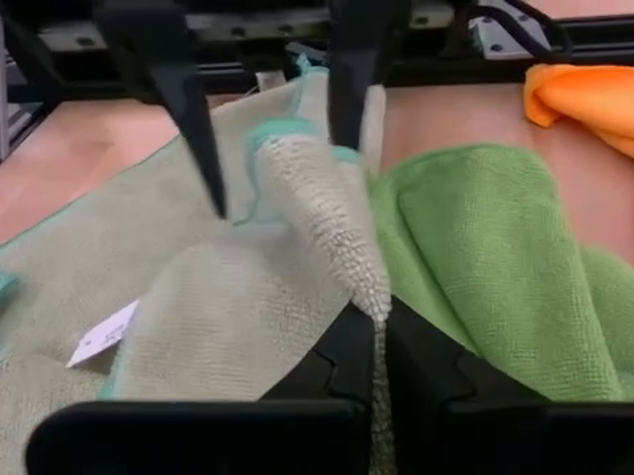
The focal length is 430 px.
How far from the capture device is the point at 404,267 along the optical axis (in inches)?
7.63

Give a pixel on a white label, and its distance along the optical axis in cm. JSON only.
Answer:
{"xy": [103, 329], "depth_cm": 21.7}

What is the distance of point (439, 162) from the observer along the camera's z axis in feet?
0.74

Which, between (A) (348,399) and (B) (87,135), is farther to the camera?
(B) (87,135)

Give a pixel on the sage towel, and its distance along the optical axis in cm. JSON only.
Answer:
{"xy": [359, 285], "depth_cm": 9.6}

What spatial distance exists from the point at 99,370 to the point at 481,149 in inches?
8.48

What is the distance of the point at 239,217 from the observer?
10.06 inches

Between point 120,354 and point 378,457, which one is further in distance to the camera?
point 120,354

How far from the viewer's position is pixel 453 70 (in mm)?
336

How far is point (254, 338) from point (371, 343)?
0.331ft

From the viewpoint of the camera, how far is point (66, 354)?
212 millimetres

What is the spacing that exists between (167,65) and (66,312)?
6.01 inches

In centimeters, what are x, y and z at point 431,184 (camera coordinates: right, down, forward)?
(6.0, -2.8, 22.0)

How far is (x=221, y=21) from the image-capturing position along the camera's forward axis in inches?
7.01

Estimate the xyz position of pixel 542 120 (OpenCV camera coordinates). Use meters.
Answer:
(0.157, -0.081, 0.290)

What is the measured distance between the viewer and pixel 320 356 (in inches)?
2.80

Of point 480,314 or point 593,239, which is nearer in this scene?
point 480,314

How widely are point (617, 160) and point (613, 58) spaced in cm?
10.3

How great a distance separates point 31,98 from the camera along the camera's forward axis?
1.358ft
